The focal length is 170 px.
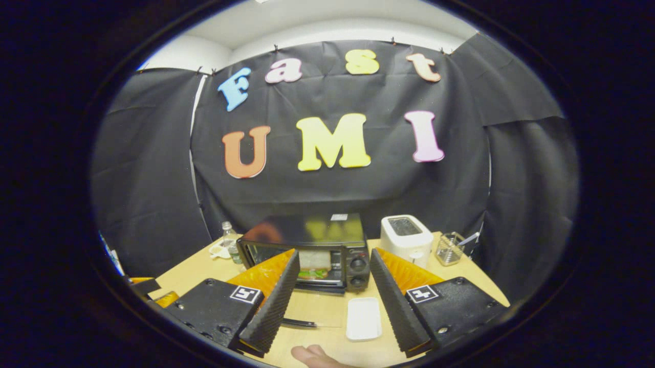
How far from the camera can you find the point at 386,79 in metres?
0.677

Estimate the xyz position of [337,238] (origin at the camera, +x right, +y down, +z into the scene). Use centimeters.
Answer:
(2.0, 13.9, 37.9)

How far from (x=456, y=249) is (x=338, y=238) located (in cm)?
42.7

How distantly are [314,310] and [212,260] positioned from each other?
1.654 feet

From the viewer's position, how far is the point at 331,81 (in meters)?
0.723

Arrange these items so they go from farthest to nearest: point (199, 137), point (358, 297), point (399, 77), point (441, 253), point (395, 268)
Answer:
point (199, 137), point (399, 77), point (441, 253), point (358, 297), point (395, 268)

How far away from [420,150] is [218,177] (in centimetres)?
113.3

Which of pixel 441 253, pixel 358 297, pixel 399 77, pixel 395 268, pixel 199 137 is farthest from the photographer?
pixel 199 137

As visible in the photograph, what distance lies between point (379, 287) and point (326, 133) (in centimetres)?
77.2

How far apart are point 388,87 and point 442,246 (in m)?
0.897

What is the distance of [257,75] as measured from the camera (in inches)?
28.77

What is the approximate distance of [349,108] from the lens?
0.736 metres

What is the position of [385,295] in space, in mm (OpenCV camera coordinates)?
(38, 83, 83)

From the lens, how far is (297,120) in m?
0.775

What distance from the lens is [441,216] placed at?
714 millimetres

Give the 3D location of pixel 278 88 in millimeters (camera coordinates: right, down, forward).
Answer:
(-297, -661, 759)

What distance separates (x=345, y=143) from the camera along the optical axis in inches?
29.71

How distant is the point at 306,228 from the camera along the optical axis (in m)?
0.455

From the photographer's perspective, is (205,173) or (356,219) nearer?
(356,219)

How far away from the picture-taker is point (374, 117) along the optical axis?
28.41 inches

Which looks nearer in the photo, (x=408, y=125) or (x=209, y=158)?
(x=408, y=125)

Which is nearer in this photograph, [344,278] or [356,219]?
[344,278]

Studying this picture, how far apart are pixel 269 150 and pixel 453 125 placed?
101.3 centimetres
